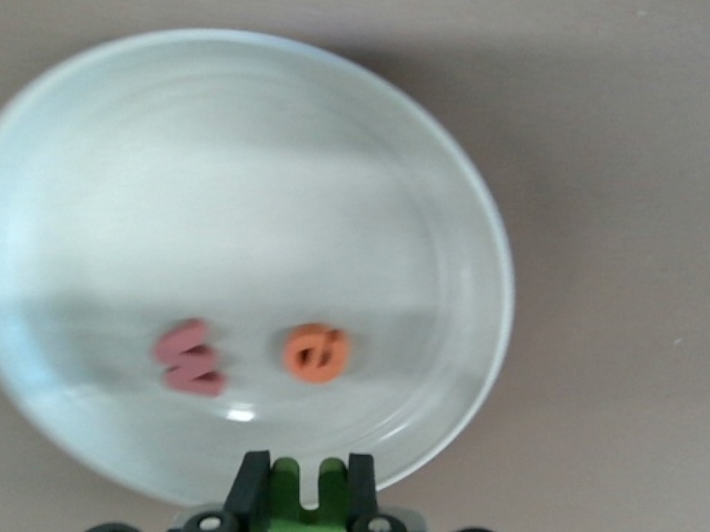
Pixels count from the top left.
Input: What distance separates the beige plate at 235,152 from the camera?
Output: Approx. 7.5 in.
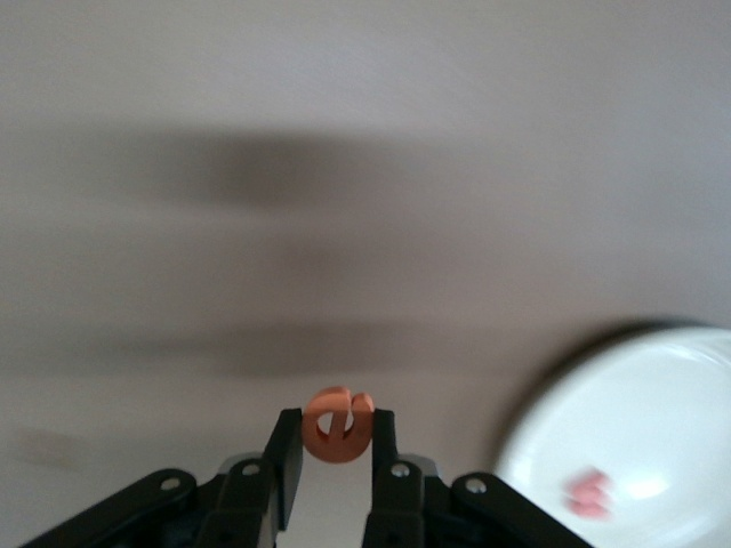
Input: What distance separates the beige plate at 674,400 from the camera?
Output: Approx. 10.6 in.
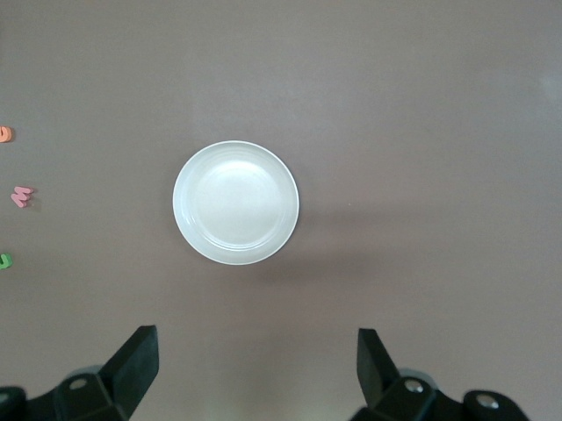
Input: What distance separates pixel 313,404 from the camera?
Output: Approx. 24.2 in.
